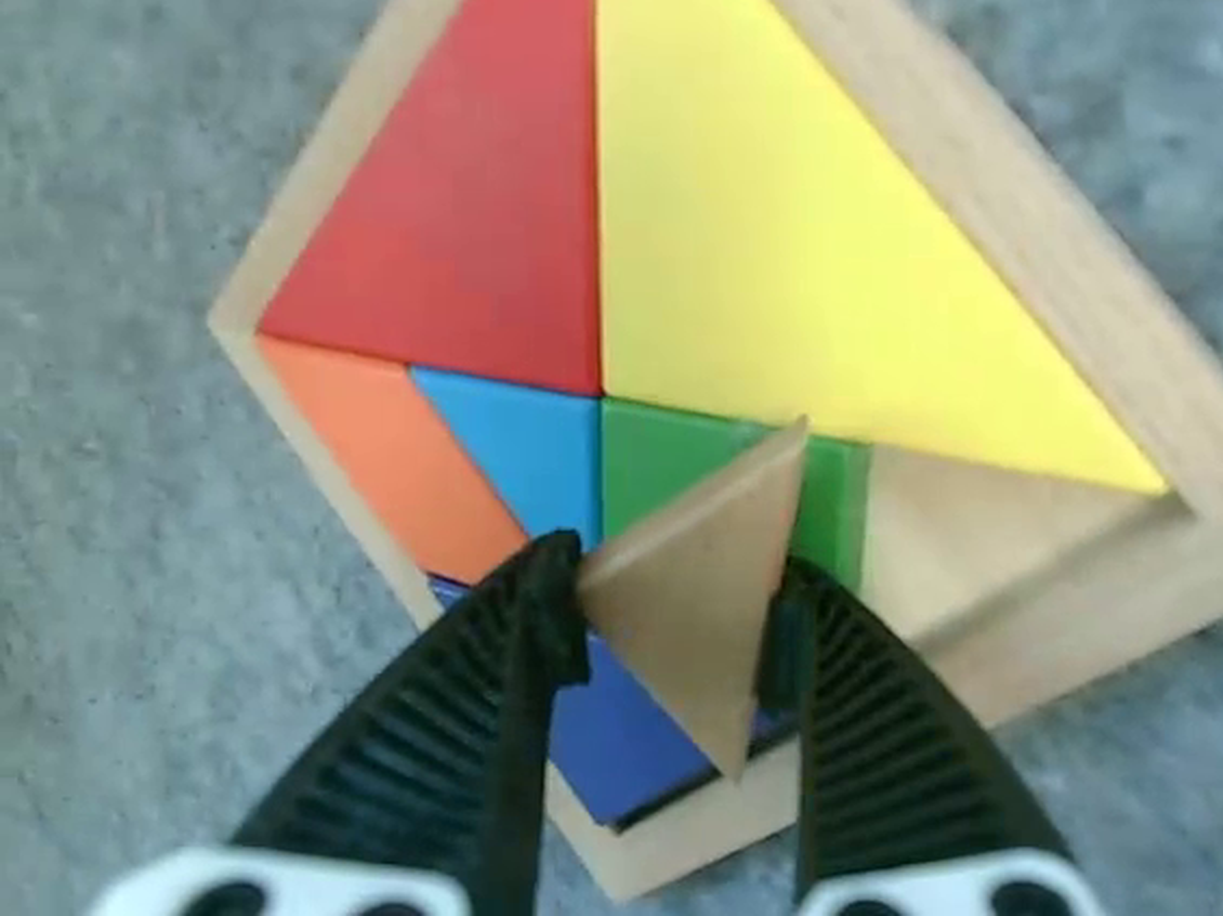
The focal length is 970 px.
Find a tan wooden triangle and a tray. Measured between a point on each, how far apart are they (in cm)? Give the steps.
Tan wooden triangle: at (693, 579), depth ≈ 11.4 cm
Tray: at (1213, 449), depth ≈ 9.6 cm
Offset across the image ≈ 5.4 cm
Depth offset = 11.4 - 9.6 = 1.8 cm
Distance = sqrt(offset across the image^2 + depth offset^2) = sqrt(5.4^2 + 1.8^2) = 5.7 cm
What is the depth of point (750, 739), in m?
0.136
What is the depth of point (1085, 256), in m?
0.097
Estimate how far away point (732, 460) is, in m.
0.115
